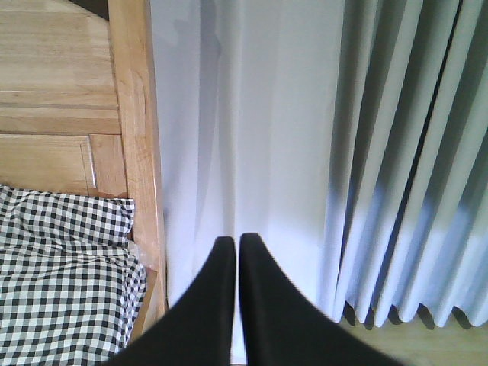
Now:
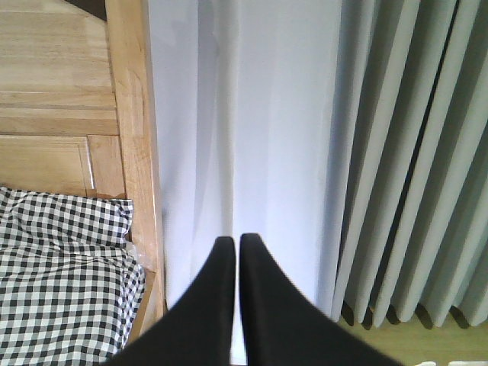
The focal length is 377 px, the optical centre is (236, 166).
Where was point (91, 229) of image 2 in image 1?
[93, 229]
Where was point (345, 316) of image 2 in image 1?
[347, 315]
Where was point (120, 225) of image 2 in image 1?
[122, 224]
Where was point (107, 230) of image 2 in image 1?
[109, 229]
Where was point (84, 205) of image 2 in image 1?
[86, 204]
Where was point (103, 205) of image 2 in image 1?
[105, 204]
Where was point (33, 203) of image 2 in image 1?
[35, 202]
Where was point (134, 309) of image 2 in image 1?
[136, 309]
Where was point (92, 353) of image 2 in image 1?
[94, 352]
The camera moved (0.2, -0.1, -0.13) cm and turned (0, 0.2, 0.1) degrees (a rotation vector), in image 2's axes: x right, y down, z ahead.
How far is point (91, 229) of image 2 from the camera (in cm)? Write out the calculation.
Match in image 1: (93, 229)
Lens distortion: small
With the camera's turn undone = (93, 229) rotated by (0, -0.2, -0.1) degrees = (92, 229)
Disparity in x = 92 - 91 = 1 px, too small to triangulate
Depth by eye ~ 78.1 cm
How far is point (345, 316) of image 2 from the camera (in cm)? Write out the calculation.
Match in image 1: (347, 315)
Lens distortion: small
With the camera's turn undone = (347, 315) rotated by (0, -0.2, -0.1) degrees = (346, 315)
Disparity in x = 346 - 345 = 1 px, too small to triangulate
Depth by eye ~ 131.0 cm
